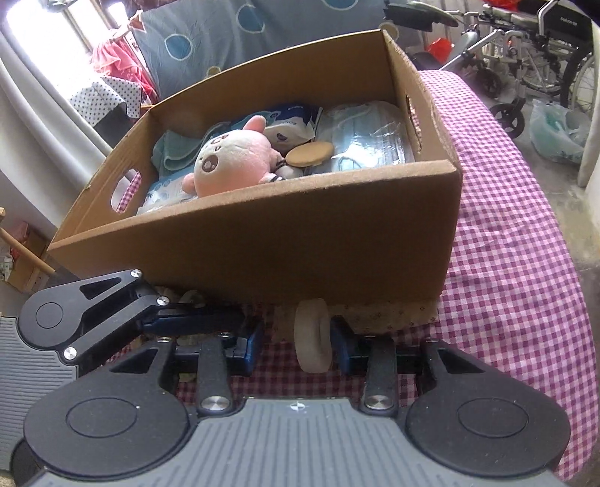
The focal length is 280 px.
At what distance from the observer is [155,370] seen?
2.58 inches

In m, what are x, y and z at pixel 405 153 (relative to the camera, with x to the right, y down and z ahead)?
(0.101, -0.096, 0.237)

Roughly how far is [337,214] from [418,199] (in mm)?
35

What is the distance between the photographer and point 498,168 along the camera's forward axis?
8.50 inches

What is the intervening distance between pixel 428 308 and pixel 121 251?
222 mm

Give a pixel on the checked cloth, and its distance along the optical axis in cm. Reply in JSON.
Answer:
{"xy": [518, 240], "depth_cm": 17.4}

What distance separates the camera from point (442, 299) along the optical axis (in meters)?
0.176

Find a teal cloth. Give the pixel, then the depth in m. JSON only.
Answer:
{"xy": [174, 152], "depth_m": 0.364}

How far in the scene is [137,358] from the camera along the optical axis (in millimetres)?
72

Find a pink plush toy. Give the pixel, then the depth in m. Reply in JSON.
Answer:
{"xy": [233, 159], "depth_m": 0.234}

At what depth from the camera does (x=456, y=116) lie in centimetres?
27.9

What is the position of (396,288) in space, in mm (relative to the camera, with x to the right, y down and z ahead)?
(61, 20, 166)

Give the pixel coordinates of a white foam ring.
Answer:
(313,335)

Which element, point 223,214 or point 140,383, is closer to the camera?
point 140,383

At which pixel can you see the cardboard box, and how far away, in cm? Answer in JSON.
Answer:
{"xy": [300, 232], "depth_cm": 13.2}

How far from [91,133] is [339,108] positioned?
3.895 feet

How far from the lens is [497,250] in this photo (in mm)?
178

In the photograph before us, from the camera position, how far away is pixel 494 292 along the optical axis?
16.3cm

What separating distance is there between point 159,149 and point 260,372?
1.129ft

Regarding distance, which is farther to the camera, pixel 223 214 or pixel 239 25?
pixel 239 25

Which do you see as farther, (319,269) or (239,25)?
(239,25)

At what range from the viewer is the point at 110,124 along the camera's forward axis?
111.3cm
